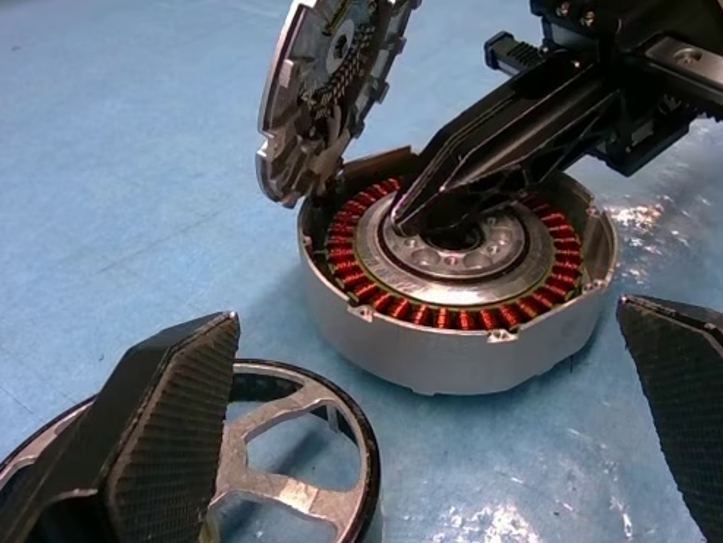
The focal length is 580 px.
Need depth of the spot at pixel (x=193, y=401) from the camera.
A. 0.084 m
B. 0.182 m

A

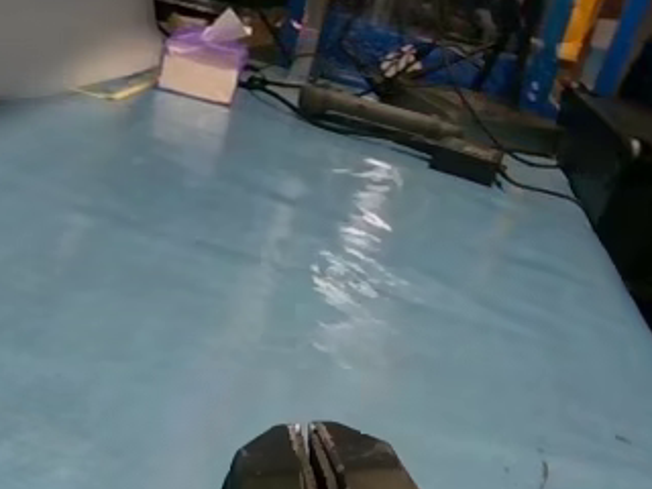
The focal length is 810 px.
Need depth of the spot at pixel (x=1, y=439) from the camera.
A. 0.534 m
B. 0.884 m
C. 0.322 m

C

